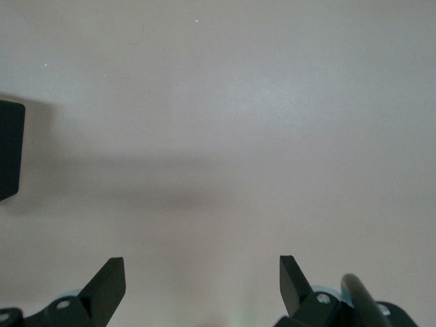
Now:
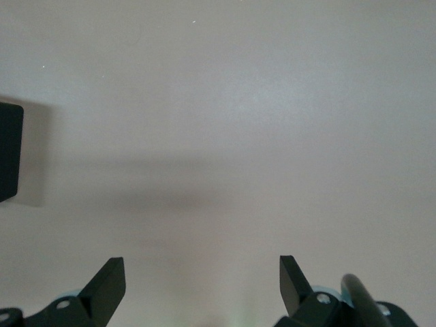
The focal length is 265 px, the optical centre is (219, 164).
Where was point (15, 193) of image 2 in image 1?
[16, 192]
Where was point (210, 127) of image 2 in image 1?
[212, 127]
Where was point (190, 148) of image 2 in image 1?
[192, 147]
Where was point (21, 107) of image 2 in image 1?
[23, 106]
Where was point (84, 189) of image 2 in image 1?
[85, 188]
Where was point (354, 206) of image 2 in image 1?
[355, 207]
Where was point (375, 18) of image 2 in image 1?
[377, 19]
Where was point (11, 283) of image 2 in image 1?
[10, 282]
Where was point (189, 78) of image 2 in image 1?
[191, 77]
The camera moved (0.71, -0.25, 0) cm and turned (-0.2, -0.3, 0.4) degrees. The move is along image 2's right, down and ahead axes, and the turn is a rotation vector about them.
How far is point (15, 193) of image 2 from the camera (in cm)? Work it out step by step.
Same point in image 1: (16, 192)
Lens distortion: small
With the camera's turn undone = (16, 192) rotated by (0.2, 0.3, -0.4) degrees = (18, 192)
Parallax in x = 18 - 15 = 3 px, too small to triangulate
Depth ≈ 64.6 cm
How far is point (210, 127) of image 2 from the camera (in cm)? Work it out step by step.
Same point in image 1: (212, 127)
Lens distortion: small
With the camera's turn undone = (212, 127) rotated by (0.2, 0.3, -0.4) degrees = (213, 126)
Parallax in x = 213 - 210 = 3 px, too small to triangulate
Depth ≈ 61.9 cm
